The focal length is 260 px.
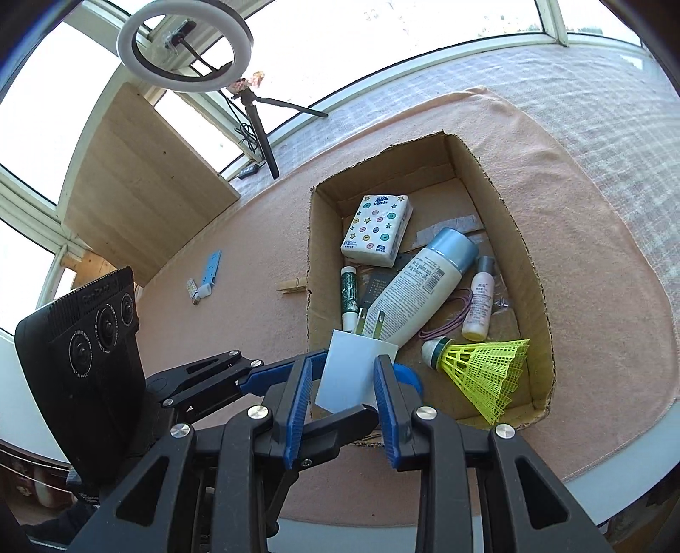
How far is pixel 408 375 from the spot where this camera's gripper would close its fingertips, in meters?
0.09

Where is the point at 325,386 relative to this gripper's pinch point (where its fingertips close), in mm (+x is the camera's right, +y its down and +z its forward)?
(-10, 15, 14)

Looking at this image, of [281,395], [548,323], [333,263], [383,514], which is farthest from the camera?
[333,263]

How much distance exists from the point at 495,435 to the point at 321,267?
212 millimetres

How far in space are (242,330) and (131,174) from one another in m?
0.49

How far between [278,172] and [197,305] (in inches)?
12.00

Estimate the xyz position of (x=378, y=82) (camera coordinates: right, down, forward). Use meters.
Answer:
(0.081, -0.468, 0.433)

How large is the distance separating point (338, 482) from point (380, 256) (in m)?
0.22

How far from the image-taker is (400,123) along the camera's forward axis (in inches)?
13.73

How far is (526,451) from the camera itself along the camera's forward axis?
0.05m

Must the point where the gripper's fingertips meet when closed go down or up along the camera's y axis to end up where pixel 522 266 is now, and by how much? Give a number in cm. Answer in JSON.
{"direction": "up", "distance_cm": 5.6}

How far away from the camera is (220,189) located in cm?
50.4

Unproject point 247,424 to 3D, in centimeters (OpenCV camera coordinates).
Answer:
(-2.9, 4.0, 7.1)

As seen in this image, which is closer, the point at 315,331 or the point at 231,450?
the point at 231,450

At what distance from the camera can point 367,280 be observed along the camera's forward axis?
26.8 cm

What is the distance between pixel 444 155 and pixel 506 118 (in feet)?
0.50

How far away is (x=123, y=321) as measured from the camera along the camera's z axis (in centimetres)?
10.4

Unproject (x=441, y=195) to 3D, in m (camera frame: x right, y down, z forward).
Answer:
(0.109, -0.108, 0.257)

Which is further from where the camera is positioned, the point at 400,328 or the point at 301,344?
the point at 301,344

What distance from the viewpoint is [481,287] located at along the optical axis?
186 mm

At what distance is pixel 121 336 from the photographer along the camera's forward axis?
0.327 ft

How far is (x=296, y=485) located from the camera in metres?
0.23

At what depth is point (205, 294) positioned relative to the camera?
1.432 ft

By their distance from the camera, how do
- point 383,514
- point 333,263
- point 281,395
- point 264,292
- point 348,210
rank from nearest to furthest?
point 281,395, point 383,514, point 333,263, point 348,210, point 264,292

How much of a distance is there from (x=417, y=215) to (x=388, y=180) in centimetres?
5.3

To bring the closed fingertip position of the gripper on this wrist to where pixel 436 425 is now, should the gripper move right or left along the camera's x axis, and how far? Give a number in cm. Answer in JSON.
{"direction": "right", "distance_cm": 2.8}

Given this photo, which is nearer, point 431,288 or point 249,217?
point 431,288
